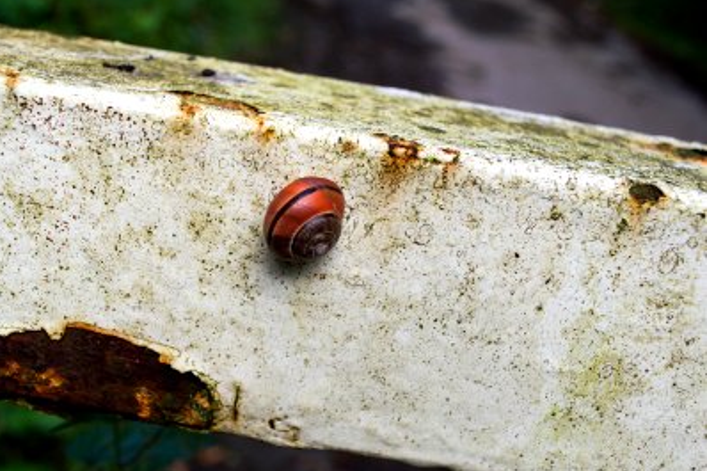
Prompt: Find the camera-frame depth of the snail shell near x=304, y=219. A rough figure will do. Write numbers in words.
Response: twelve inches

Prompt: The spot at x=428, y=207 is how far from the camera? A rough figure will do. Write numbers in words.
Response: thirteen inches

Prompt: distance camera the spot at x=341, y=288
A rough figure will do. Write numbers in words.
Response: thirteen inches

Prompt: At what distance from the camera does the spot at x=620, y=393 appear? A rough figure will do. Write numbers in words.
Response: thirteen inches

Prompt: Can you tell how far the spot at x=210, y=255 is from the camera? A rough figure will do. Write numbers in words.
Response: thirteen inches

